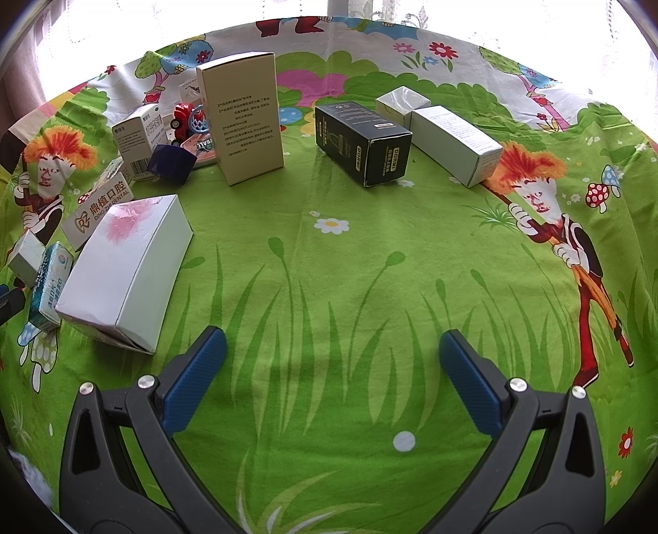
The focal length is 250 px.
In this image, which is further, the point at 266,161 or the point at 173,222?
the point at 266,161

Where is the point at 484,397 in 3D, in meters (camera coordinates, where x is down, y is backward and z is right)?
(0.048, -0.064, 0.051)

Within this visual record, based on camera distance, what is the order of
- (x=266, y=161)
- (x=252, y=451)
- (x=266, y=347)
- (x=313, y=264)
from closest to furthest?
(x=252, y=451), (x=266, y=347), (x=313, y=264), (x=266, y=161)

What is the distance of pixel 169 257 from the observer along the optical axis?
122 mm

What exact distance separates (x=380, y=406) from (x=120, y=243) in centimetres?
15.5

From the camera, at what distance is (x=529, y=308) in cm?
12.0

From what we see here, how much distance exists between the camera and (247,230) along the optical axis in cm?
15.5

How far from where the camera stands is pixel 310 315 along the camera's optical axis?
0.120 m

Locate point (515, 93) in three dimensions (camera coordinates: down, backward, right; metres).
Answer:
(-0.238, -0.239, 0.268)

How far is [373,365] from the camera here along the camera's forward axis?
0.344 ft

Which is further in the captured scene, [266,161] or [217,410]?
[266,161]

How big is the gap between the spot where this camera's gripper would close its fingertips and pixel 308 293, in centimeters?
2.2

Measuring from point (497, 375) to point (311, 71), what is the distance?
0.360 metres

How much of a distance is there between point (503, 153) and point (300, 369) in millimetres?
285

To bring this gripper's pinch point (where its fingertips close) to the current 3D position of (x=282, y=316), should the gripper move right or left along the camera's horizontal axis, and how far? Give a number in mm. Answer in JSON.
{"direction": "left", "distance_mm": 25}

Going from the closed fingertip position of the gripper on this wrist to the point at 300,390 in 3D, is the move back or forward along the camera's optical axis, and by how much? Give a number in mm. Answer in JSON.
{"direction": "back", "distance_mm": 31}

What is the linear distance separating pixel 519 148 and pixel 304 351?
304mm

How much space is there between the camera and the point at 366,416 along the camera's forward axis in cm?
9.1

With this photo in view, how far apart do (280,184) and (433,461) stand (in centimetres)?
19.8

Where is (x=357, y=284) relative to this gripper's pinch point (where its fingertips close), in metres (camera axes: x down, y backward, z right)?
(-0.022, -0.001, 0.012)

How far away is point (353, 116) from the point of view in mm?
171

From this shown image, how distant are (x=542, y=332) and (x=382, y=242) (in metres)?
0.119

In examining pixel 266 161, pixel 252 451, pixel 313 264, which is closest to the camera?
pixel 252 451

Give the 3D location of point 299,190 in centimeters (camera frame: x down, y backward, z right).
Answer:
(-4.7, -17.8, -2.4)

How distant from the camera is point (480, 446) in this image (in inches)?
3.03

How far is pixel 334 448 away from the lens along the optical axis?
0.269 feet

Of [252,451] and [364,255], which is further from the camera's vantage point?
[364,255]
